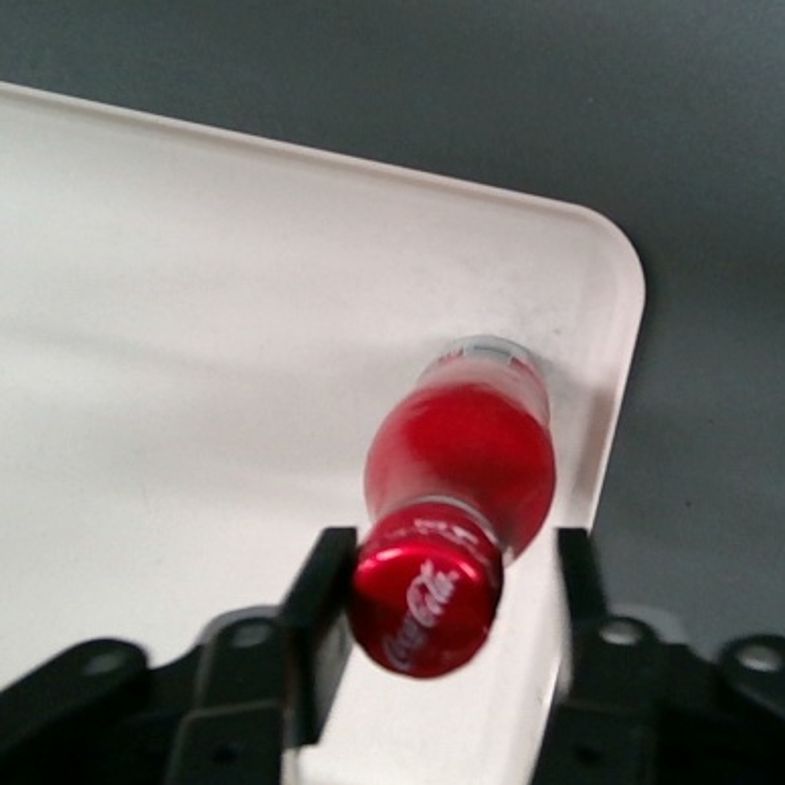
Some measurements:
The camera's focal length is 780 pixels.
Find the depth of the bottle. (Unit: centimetres)
Answer: ~17.9 cm.
What's farther from the viewpoint: the tray or the cap at column 429, row 565?
Answer: The tray.
Any idea how wide the cap at column 429, row 565 is (centimetres)?
Answer: ~2.5 cm.
